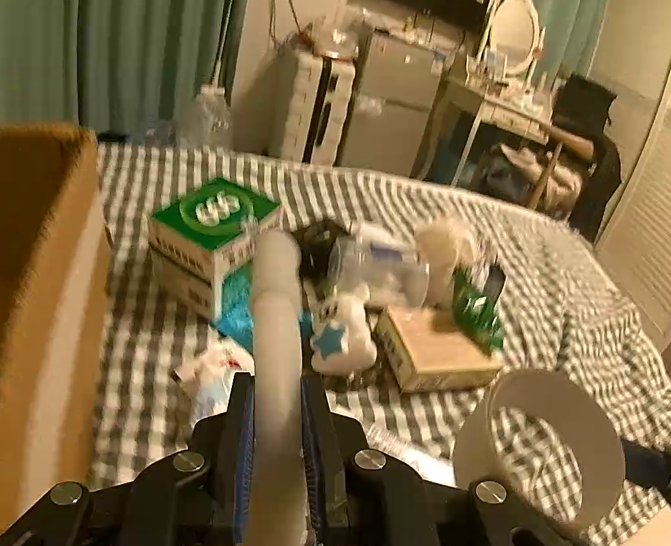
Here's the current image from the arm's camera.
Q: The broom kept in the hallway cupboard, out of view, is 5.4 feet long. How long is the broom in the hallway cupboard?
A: The broom is 5.4 feet long.
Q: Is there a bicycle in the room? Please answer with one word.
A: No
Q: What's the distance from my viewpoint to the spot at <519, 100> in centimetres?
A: 186.8
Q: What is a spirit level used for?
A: A spirit level is used to check whether a surface is perfectly horizontal or vertical.
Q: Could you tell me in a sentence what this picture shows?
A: A black gripper holds a pale cylindrical object above a checkered cloth scattered with small boxes, a white toy and other odds and ends, with a fridge, a suitcase and a dressing table in the room behind.
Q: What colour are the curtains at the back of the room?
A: The curtains are a muted blue-green.
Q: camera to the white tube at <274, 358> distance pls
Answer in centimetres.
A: 11.2
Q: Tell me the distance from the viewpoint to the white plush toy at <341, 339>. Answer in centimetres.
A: 28.8
